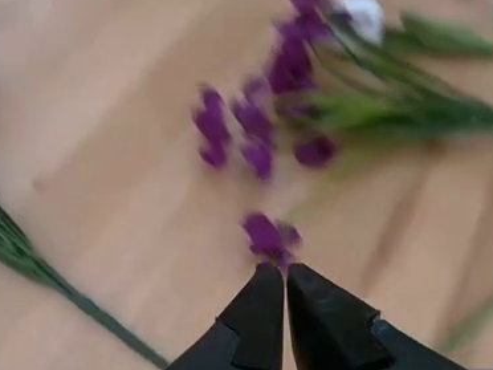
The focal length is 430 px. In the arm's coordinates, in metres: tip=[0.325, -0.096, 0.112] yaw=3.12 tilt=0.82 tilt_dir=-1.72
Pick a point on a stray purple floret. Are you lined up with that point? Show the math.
Stray purple floret: pixel (269, 235)
Spot straight below the gripper: (230, 356)
Offset right in the image ≈ 0.017 m
Offset up in the image ≈ 0.056 m
Image right, in the arm's axes = (cos(yaw), sin(yaw)) = (cos(3.12), sin(3.12)) = (-1.000, 0.022)
Image up, in the arm's axes = (-sin(yaw), cos(yaw)) = (-0.022, -1.000)
Move = offset right * image right + offset up * image up = 0.017 * (-1.000, 0.022) + 0.056 * (-0.022, -1.000) = (-0.018, -0.056) m
Goal = tip + move = (0.325, -0.096) + (-0.018, -0.056) = (0.307, -0.152) m
Length of the move = sqrt((-0.018)^2 + (-0.056)^2) = 0.059 m
Lined up (within 0.02 m)? 0.059 >= 0.02, so no
